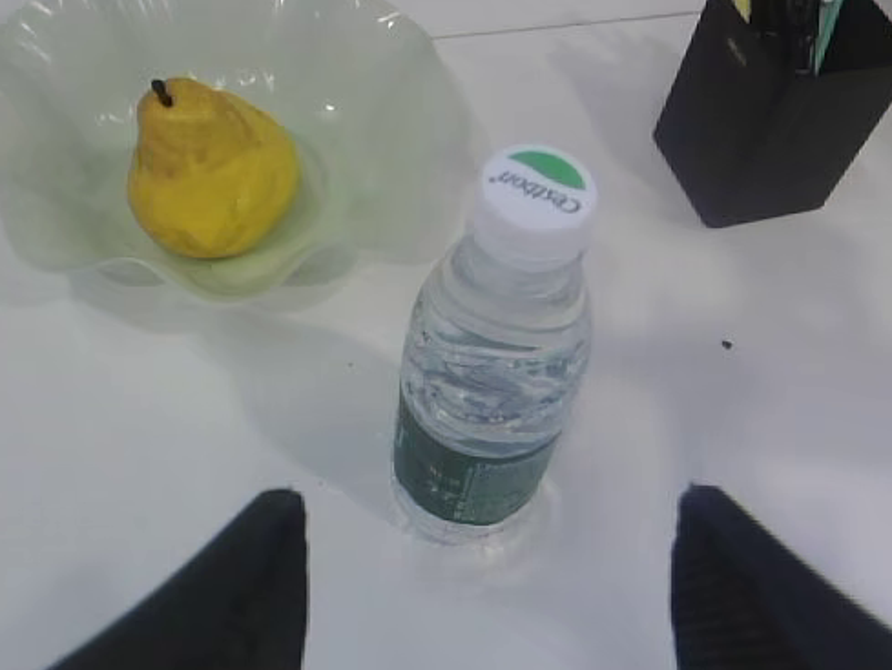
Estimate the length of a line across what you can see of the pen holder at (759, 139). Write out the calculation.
Physical size ~ 9.8 cm
Opposite edges: (692, 44), (856, 153)
Size in pixels = sqrt((856 - 692)**2 + (153 - 44)**2) = 197 px
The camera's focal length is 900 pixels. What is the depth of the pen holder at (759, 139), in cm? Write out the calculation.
Depth = focal length * physical size / size in pixels = 900 * 9.8 / 197 = 44.8 cm
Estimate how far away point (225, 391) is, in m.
0.379
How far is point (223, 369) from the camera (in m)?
0.385
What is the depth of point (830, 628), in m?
0.084
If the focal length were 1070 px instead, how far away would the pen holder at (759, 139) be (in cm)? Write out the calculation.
Depth = focal length * physical size / size in pixels = 1070 * 9.8 / 197 = 53.2 cm
